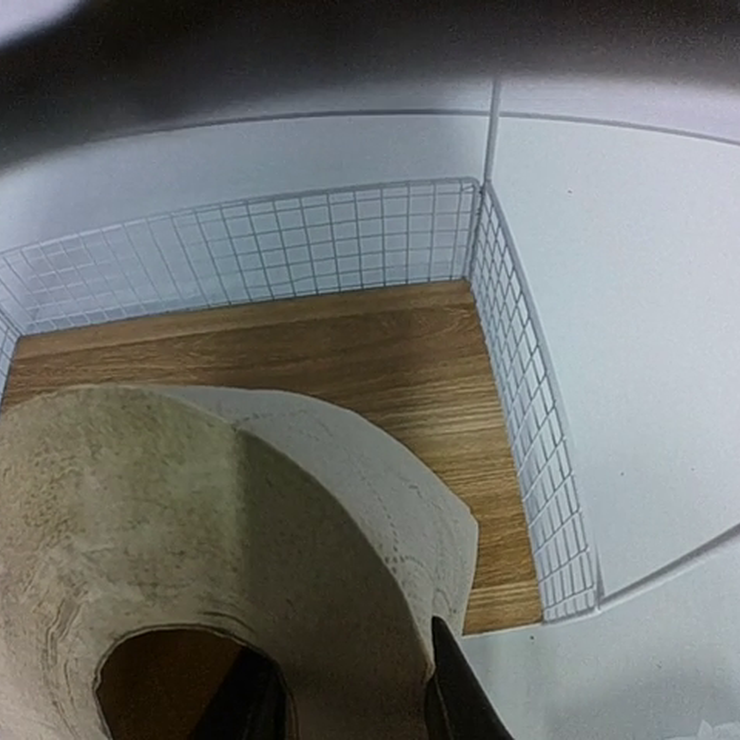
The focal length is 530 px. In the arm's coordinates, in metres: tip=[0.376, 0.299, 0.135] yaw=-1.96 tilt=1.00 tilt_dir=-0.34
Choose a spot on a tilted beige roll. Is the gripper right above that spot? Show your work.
Tilted beige roll: at (99, 509)
Where the gripper would land: (345, 641)
Offset right in the image ≈ -0.038 m
Offset up in the image ≈ 0.018 m
Image right, in the arm's axes = (cos(yaw), sin(yaw)) = (cos(-1.96), sin(-1.96)) = (-0.379, -0.925)
Image up, in the arm's axes = (-sin(yaw), cos(yaw)) = (0.925, -0.379)
Move = offset right × image right + offset up × image up = -0.038 × (-0.379, -0.925) + 0.018 × (0.925, -0.379) = (0.031, 0.028) m
Goal = tip + move = (0.376, 0.299) + (0.031, 0.028) = (0.407, 0.327) m
Length of the move = √(0.031² + 0.028²) = 0.042 m
Lined up (within 0.02 m)? 0.042 ≥ 0.02, so no
